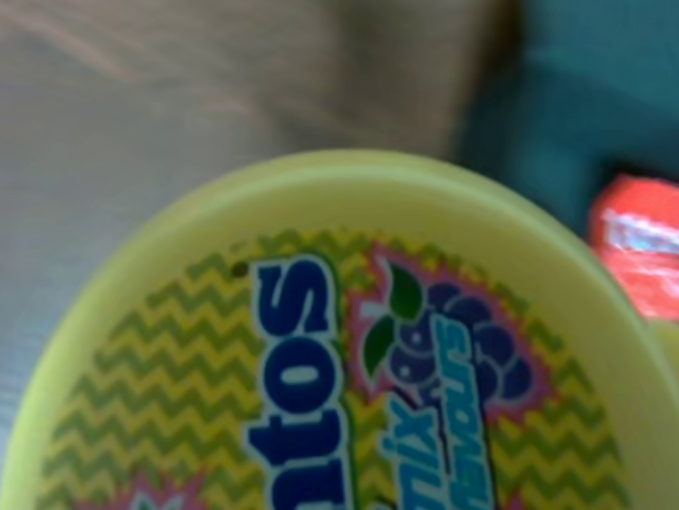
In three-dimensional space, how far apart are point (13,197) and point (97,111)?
approximately 2.2 in

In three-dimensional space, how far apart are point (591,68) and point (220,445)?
approximately 9.2 in

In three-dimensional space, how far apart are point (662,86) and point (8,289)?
approximately 12.6 in

